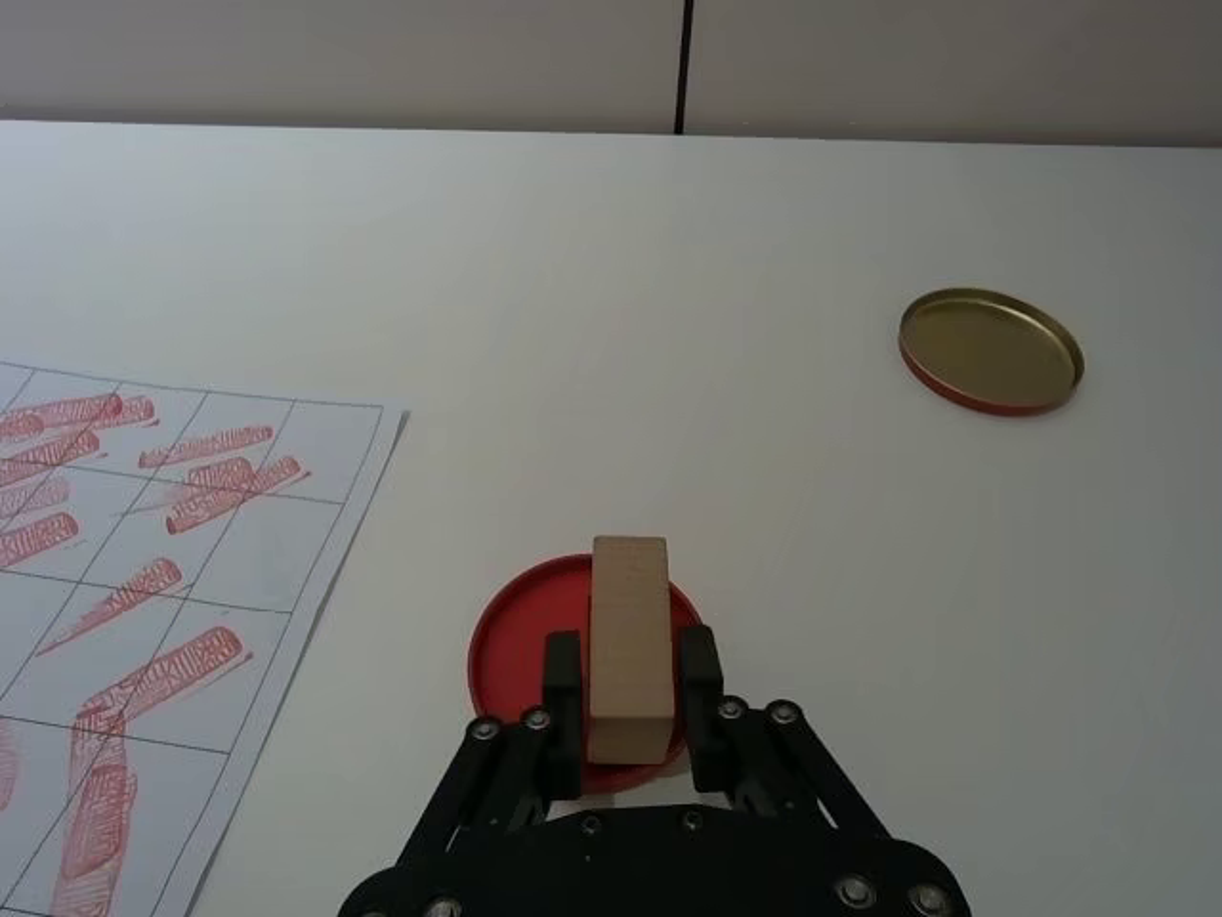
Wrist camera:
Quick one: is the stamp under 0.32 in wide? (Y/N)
N
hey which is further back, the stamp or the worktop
The worktop.
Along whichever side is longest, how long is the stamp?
2.0 in, roughly.
